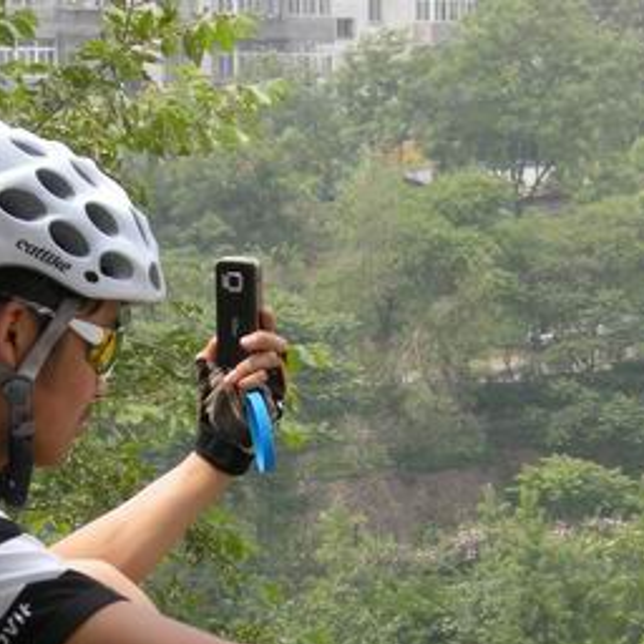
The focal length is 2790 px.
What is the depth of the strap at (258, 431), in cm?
270.0
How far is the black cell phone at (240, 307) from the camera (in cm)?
271.0
